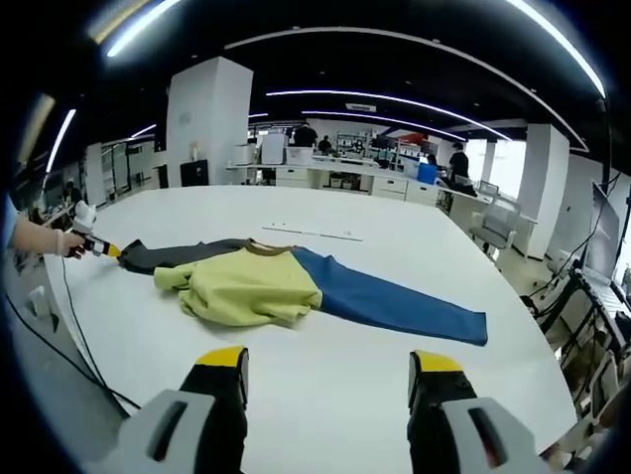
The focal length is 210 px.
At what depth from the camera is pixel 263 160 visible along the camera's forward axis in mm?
2455

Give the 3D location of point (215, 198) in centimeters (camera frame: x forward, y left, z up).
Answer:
(94.5, 49.4, 19.9)

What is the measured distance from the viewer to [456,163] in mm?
3499

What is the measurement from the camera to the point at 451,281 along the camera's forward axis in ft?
1.29

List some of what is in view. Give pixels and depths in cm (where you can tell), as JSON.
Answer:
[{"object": "dark sleeve", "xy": [181, 257], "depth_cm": 42.6}, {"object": "blue sleeve", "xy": [394, 307], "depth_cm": 31.3}, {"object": "thin pale strip", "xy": [311, 232], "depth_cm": 59.4}, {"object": "black cable", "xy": [88, 351]}]

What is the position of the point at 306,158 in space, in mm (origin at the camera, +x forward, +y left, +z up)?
(2445, 121, 965)

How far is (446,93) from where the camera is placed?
9.815 feet

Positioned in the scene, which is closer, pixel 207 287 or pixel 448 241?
pixel 207 287

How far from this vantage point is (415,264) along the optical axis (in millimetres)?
457

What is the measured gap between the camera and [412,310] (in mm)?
307

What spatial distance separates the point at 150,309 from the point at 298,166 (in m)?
2.30

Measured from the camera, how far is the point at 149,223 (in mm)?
648

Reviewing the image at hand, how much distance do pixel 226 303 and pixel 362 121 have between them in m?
6.72

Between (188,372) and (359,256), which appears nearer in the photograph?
(188,372)

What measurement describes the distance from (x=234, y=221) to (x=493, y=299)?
77.0 centimetres

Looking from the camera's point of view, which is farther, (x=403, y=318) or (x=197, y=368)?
(x=403, y=318)

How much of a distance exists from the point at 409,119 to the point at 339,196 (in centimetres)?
621.3

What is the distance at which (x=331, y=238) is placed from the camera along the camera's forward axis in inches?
22.22
